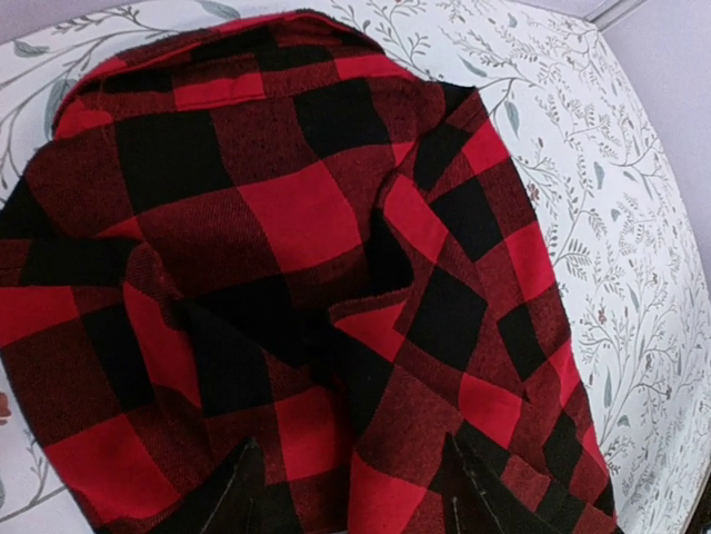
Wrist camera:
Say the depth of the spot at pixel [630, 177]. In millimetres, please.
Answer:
325 millimetres.
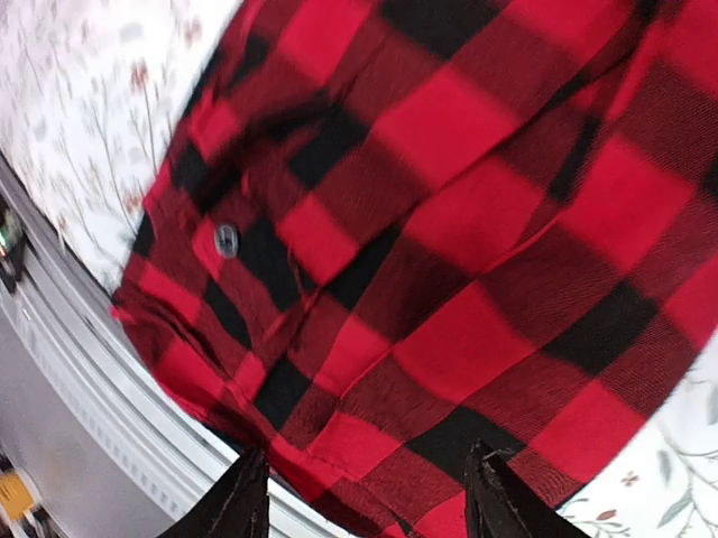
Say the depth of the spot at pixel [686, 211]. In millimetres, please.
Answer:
101 millimetres.
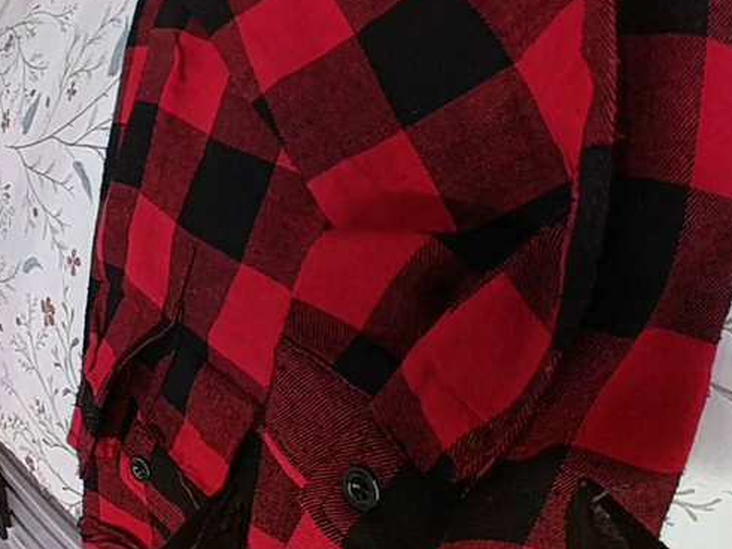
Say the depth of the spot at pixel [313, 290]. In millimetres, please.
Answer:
144 millimetres.
